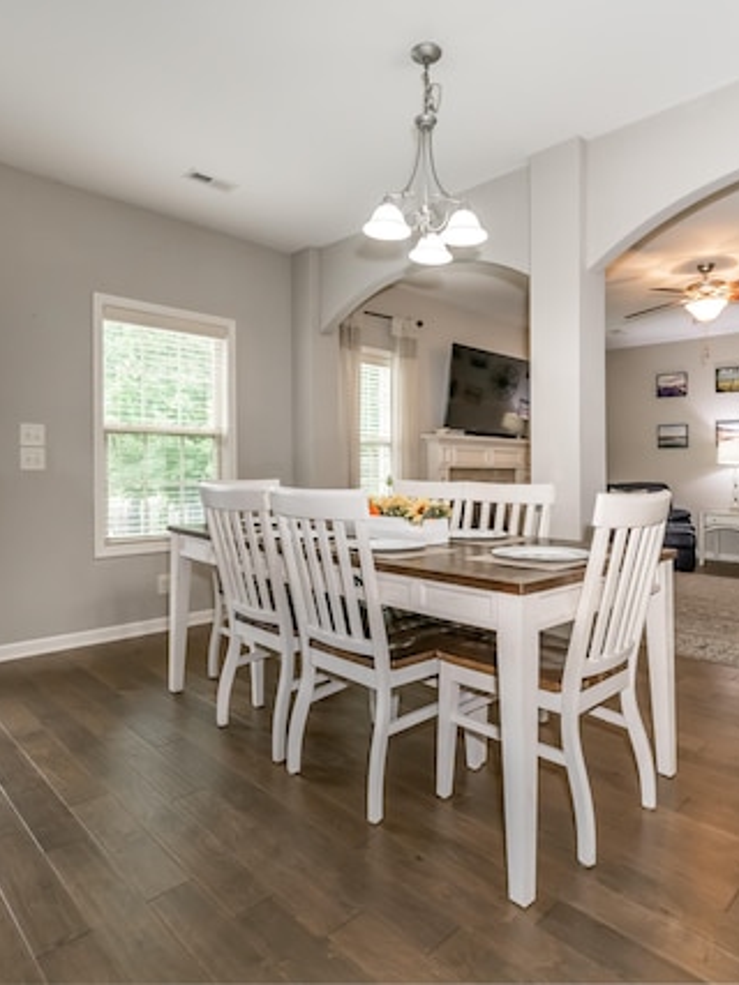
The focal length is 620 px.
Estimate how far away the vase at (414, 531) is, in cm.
229.1
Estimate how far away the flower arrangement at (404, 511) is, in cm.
239.8
